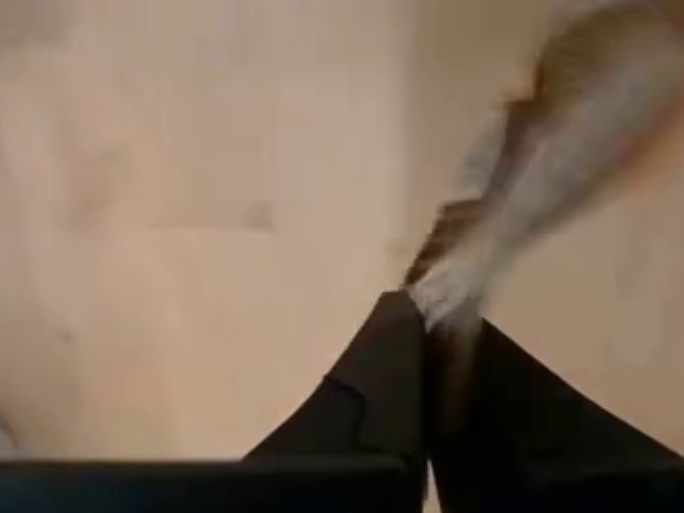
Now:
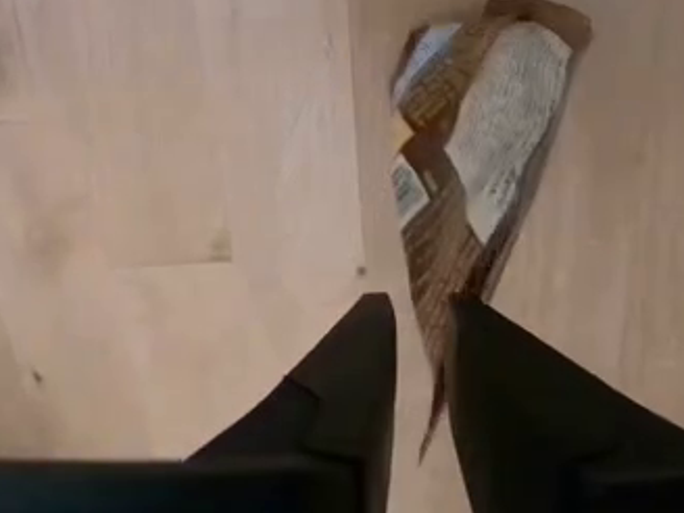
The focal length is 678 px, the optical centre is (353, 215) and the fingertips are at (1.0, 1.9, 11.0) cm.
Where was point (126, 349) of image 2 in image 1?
[158, 312]
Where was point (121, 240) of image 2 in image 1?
[163, 203]
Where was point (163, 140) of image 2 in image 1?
[213, 104]
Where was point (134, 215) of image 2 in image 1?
[177, 178]
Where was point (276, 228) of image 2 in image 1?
[317, 198]
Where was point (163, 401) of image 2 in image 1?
[190, 367]
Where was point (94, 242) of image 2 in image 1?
[136, 203]
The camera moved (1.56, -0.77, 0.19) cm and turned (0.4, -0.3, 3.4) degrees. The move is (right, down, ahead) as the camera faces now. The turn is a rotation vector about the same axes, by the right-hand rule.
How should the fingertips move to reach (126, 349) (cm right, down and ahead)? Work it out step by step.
In image 1: (158, 312)
Lens distortion: small
Corrected for the turn = (158, 312) rotated by (-0.4, 0.3, -3.4) degrees = (168, 328)
Parallax in x = 168 − 126 = 42 px
Pixels from centre = 168 − 353 = -185 px
Depth = (focal length × move right − pixels from centre × move ahead) ÷ parallax = (678 × 1.56 − (-185) × 0.19) ÷ 42 = (1057.68 − (-35.15)) ÷ 42 = 1092.83 ÷ 42 = 26.0 cm
Right of the camera = (x − centre x) × depth ÷ focal length = (126 − 353) × 26.0 ÷ 678 = -8.7 cm
Down from the camera = (y − centre y) × depth ÷ focal length = (349 − 215) × 26.0 ÷ 678 = 5.1 cm
From the fingertips = (right, down, depth) − fingertips = (-8.7, 5.1, 26.0) − (1.0, 1.9, 11.0) = (-9.7, 3.2, 15.0) cm
Between the fingers? no
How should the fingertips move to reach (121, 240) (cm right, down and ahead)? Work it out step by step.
In image 1: (163, 203)
Lens distortion: small
Corrected for the turn = (163, 203) rotated by (-0.4, 0.3, -3.4) degrees = (167, 219)
Parallax in x = 167 − 121 = 46 px
Pixels from centre = 167 − 353 = -186 px
Depth = (focal length × move right − pixels from centre × move ahead) ÷ parallax = (678 × 1.56 − (-186) × 0.19) ÷ 46 = (1057.68 − (-35.34)) ÷ 46 = 1093.02 ÷ 46 = 23.8 cm
Right of the camera = (x − centre x) × depth ÷ focal length = (121 − 353) × 23.8 ÷ 678 = -8.1 cm
Down from the camera = (y − centre y) × depth ÷ focal length = (240 − 215) × 23.8 ÷ 678 = 0.9 cm
From the fingertips = (right, down, depth) − fingertips = (-8.1, 0.9, 23.8) − (1.0, 1.9, 11.0) = (-9.1, -1.0, 12.8) cm
Between the fingers? no
